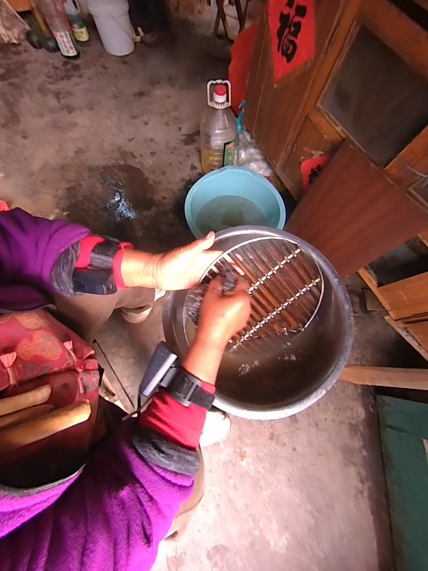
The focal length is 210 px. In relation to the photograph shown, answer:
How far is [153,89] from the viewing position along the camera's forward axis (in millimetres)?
1303

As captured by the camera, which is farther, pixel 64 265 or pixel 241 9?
pixel 241 9

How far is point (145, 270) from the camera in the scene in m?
0.334

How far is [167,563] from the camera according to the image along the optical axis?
0.574 metres

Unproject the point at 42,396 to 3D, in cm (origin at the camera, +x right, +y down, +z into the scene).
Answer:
(-16.4, 10.6, 19.9)

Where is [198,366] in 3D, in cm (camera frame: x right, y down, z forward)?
(-2.0, 10.9, 27.8)

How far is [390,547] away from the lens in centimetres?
62.0

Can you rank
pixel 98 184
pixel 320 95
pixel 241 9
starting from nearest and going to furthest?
pixel 320 95 → pixel 98 184 → pixel 241 9

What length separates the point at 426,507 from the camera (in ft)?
1.832

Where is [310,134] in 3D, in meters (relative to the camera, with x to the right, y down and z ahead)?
(0.293, -0.460, 0.636)

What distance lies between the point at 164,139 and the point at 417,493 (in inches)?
68.04

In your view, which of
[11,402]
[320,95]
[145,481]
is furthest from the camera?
[320,95]

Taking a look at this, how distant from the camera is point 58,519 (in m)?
0.166

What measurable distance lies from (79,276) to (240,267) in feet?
0.836

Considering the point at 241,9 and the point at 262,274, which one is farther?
the point at 241,9

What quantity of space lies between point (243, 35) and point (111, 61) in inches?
41.48

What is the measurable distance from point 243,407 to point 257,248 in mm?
282

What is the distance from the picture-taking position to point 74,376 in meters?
0.260

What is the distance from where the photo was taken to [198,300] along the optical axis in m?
0.335

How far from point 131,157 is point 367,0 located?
3.325 feet

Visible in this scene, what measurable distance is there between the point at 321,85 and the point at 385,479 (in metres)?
1.193

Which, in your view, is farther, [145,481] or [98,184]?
[98,184]

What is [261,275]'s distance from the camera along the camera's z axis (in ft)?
1.303
